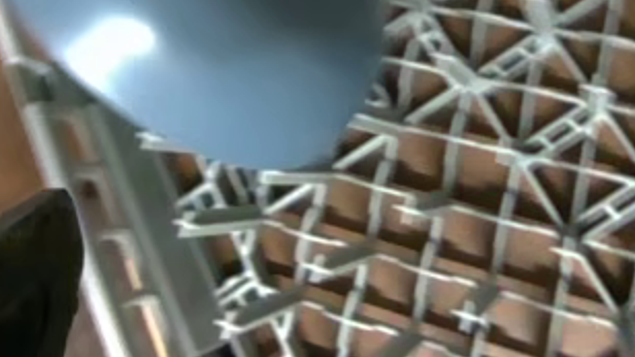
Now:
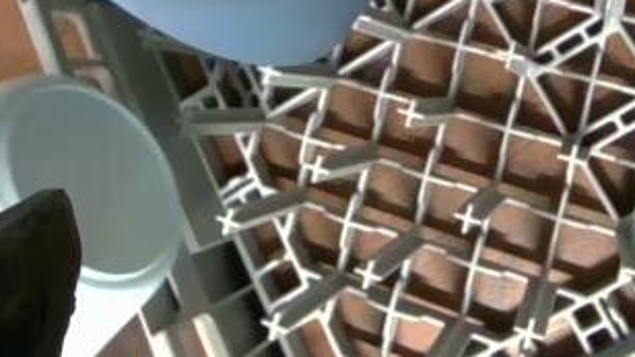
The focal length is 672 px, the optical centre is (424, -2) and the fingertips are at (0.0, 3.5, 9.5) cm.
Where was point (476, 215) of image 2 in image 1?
[474, 310]
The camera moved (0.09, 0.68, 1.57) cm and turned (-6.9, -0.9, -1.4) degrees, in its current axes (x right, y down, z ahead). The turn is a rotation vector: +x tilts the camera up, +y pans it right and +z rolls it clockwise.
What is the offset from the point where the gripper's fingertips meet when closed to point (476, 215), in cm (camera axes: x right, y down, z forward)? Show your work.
Match in image 1: (474, 310)
Lens distortion: small
With the camera's turn undone = (474, 310) rotated by (6.9, 0.9, 1.4) degrees = (476, 218)
Disparity in y = 218 - 215 = 3 px, too small to triangulate
Depth ≈ 31.2 cm
Right of the camera = (x - centre x) × depth / focal length = (476 - 424) × 31.2 / 672 = 2.4 cm
Down from the camera = (y - centre y) × depth / focal length = (215 - (-2)) × 31.2 / 672 = 10.1 cm
From the fingertips = (right, down, depth) - fingertips = (2.4, 10.1, 31.2) - (0.0, 3.5, 9.5) = (2.4, 6.6, 21.7) cm
Between the fingers? no
